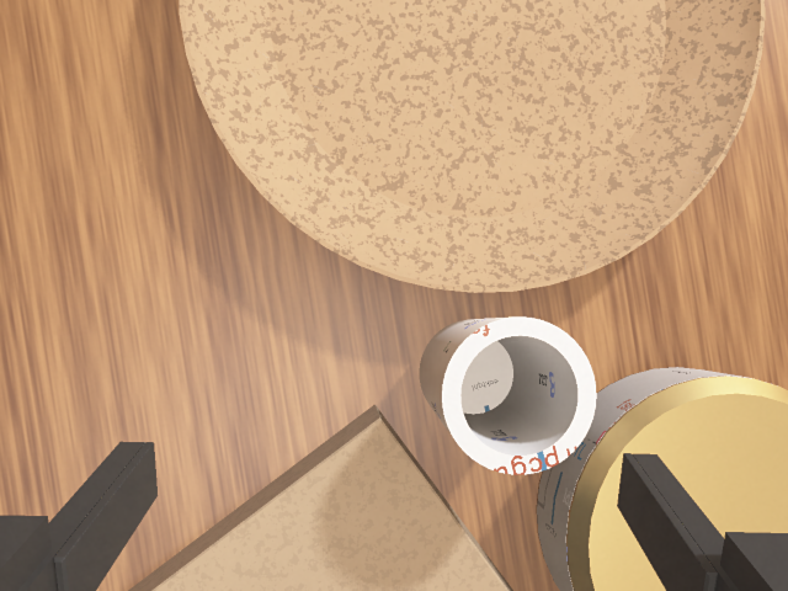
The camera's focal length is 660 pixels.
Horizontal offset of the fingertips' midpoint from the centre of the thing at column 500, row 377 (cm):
3.3
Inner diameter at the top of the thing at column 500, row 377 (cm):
2.7
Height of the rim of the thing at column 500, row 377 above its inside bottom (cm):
5.0
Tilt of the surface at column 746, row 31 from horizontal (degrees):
40
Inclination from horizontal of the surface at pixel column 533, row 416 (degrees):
89
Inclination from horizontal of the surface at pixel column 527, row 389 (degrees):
88
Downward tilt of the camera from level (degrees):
85
